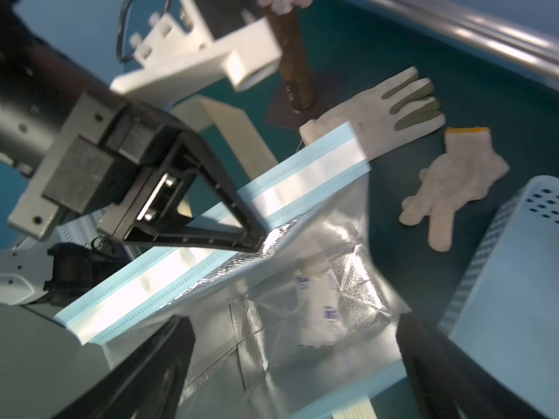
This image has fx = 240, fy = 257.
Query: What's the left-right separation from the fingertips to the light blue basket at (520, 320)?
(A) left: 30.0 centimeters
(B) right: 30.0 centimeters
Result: (B)
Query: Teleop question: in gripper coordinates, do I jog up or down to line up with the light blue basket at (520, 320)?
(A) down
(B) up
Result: (A)
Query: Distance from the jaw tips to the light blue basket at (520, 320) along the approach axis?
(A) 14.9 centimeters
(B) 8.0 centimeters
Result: (A)
